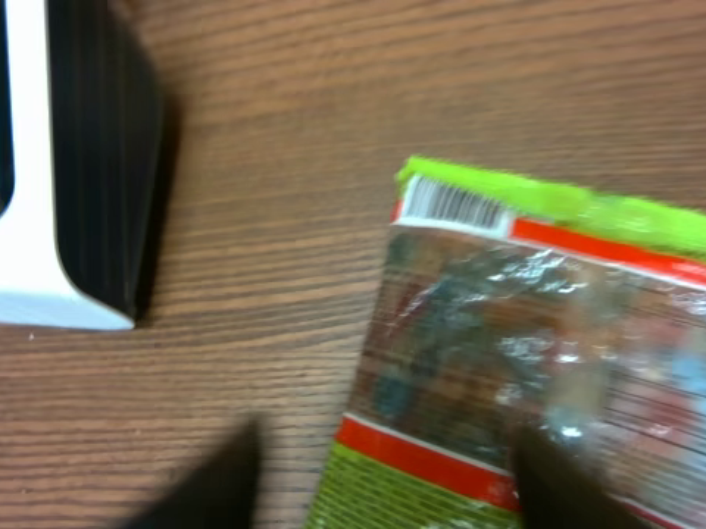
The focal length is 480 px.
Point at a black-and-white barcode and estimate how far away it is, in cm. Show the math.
Position in the image: (437, 200)
Endpoints: (407, 195), (504, 219)
Size in pixels = √((504 - 407)² + (219 - 195)²) = 100 px
Real size ≈ 3.9 cm
Depth = focal length · real size / size in pixels = 480 · 3.9 / 100 = 18.7 cm
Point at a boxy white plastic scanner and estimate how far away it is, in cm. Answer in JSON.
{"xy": [41, 102], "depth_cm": 13.4}
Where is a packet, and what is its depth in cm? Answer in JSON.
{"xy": [606, 318], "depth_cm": 17.1}
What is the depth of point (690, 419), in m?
0.160
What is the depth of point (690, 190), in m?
0.179
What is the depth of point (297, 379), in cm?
18.0
